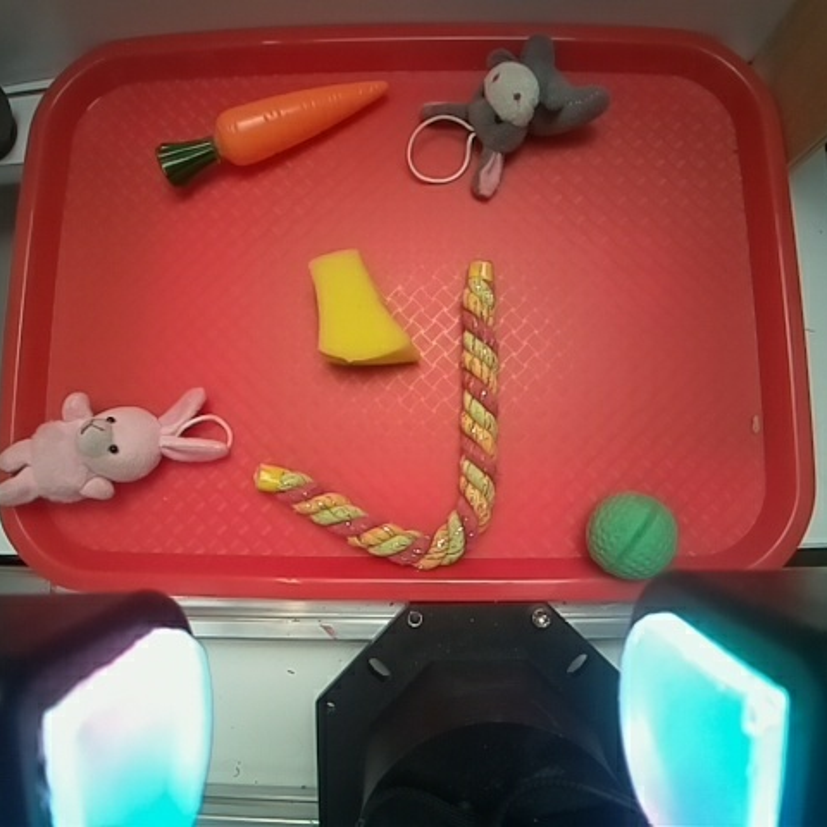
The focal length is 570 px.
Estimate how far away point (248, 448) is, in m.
0.290
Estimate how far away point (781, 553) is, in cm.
26.7
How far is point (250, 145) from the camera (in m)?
0.289
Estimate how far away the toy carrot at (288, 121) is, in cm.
30.0
